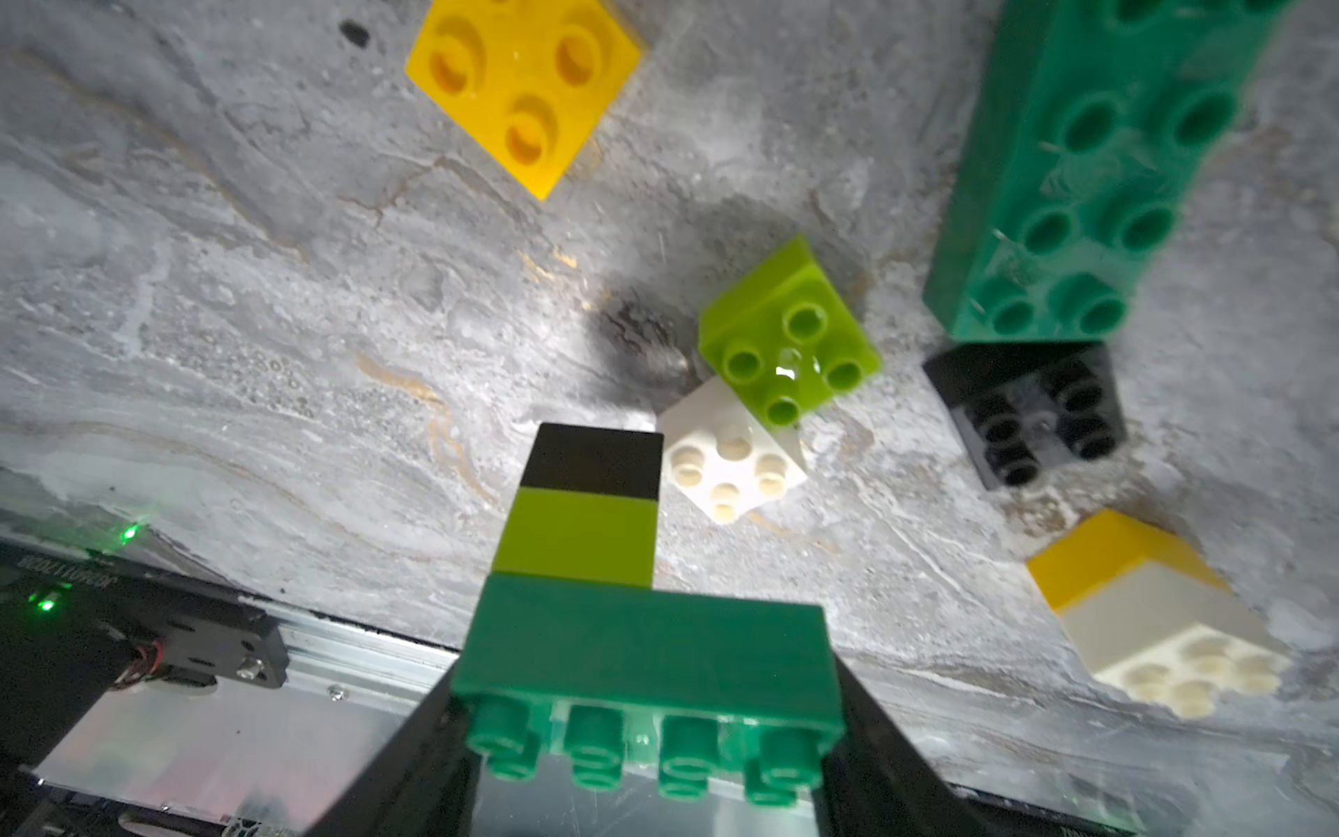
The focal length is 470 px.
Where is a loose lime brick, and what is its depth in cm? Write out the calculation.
Location: (791, 340)
Endpoints: (722, 378), (843, 301)
Size in pixels = sqrt((843 - 722)**2 + (378 - 301)**2) = 143 px
Actual size ~ 3.1 cm
Depth = focal length * actual size / size in pixels = 470 * 3.1 / 143 = 10.2 cm
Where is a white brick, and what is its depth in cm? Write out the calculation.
Location: (731, 463)
Endpoints: (689, 394), (766, 502)
Size in pixels = sqrt((766 - 689)**2 + (502 - 394)**2) = 133 px
Actual size ~ 3.7 cm
Depth = focal length * actual size / size in pixels = 470 * 3.7 / 133 = 13.1 cm
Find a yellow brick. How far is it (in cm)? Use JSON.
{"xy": [522, 81], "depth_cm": 8.6}
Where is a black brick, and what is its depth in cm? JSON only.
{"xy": [1030, 413], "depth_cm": 11.3}
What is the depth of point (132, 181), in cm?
12.1
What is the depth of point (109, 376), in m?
0.161
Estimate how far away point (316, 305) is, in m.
0.136
